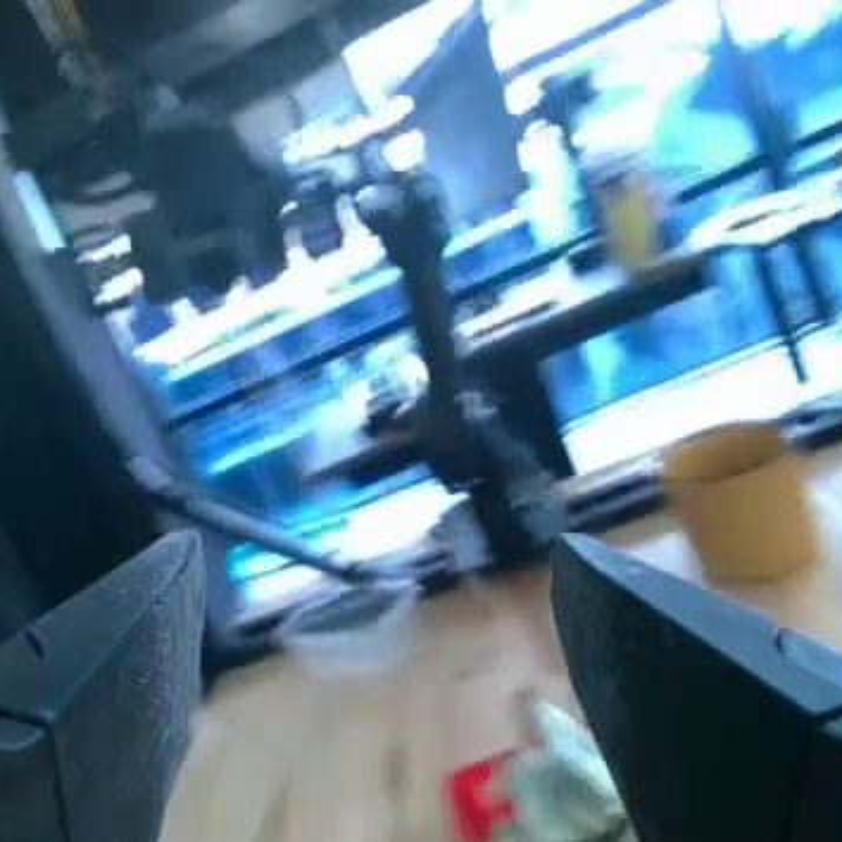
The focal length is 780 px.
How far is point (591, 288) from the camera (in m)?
1.28
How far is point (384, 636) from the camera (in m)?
0.74
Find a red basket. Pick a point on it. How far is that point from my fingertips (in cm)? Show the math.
Where the fingertips would meet: at (387, 562), depth ~ 10.9 cm
Red basket: at (479, 805), depth ~ 45.0 cm
Forward = object depth - fingertip depth = 45.0 - 10.9 = 34.1 cm
Right of the fingertips ~ 8.7 cm
Down from the fingertips ~ 20.0 cm
Total distance = sqrt(forward**2 + right**2 + down**2) = sqrt(34.1**2 + 8.7**2 + 20.0**2) = 40.5 cm
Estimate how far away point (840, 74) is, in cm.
291.8
